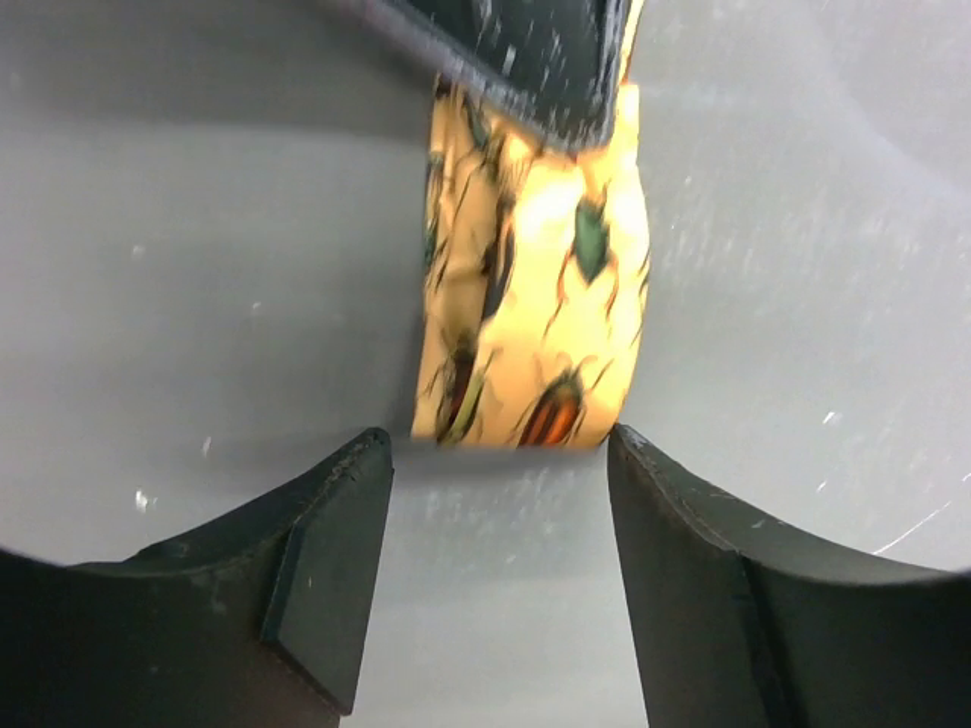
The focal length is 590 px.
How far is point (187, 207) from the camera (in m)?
0.13
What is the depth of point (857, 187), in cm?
14.4
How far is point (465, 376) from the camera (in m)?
0.12
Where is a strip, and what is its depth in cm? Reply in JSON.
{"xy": [537, 241], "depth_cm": 11.4}
